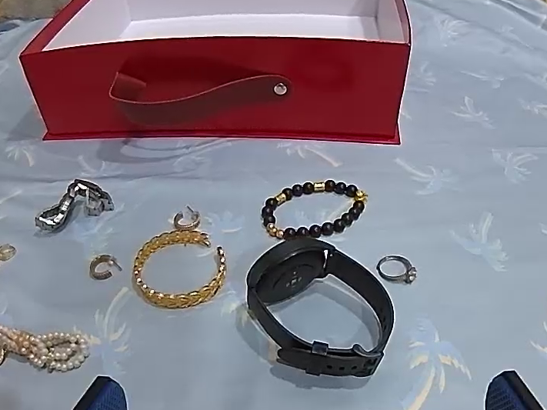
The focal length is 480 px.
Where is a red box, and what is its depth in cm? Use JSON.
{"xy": [255, 43], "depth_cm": 32.3}
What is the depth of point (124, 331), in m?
0.255
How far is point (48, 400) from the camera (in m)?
0.222
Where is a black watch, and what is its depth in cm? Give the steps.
Position in the image: (298, 261)
Opposite edges: (295, 367), (339, 251)
Size in the image = √((339 − 295)² + (367 − 251)²) = 124 px
Real size ≈ 6.8 cm
Depth = focal length × real size / size in the image = 480 × 6.8 / 124 = 26.3 cm
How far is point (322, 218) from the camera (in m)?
0.323
